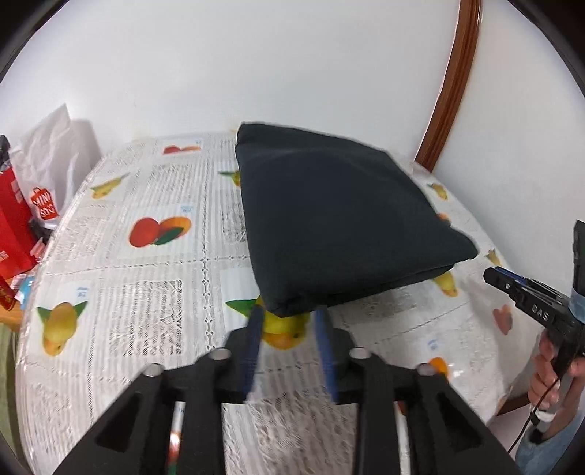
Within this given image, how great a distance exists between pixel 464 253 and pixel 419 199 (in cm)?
9.1

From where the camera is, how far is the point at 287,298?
16.5cm

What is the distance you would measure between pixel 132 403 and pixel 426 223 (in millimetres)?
280

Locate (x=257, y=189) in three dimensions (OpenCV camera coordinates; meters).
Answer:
(-0.037, -0.051, 0.237)

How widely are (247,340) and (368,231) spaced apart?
6.24 inches

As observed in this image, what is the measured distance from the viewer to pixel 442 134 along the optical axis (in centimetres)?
55.1

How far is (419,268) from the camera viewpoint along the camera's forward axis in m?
0.20

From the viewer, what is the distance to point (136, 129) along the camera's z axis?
0.39 metres

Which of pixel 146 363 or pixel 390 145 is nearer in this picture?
pixel 146 363

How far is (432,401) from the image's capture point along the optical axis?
1.78 inches

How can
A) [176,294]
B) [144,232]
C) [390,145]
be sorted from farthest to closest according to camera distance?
[390,145] → [144,232] → [176,294]

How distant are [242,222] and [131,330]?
0.17 meters

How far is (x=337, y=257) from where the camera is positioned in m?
0.18

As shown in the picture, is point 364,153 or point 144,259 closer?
point 144,259

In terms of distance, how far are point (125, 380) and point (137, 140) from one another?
1.666 ft

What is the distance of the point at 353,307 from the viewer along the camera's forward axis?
0.21 meters

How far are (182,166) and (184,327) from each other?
0.28 meters

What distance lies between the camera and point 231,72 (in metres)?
0.38

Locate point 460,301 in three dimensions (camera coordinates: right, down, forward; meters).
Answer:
(0.233, 0.083, 0.238)

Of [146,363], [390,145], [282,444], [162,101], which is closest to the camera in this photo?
[282,444]

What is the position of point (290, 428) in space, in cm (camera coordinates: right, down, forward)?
(-0.1, 13.8, 12.0)

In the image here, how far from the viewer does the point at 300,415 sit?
0.13m

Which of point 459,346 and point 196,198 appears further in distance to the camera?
point 196,198
